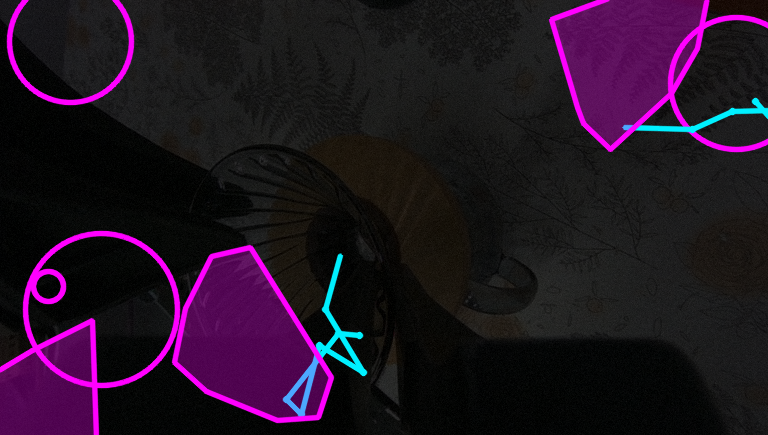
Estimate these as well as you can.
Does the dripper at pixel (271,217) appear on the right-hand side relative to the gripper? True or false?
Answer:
False.
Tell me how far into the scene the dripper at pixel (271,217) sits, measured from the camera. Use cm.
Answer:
Around 18.5 cm.
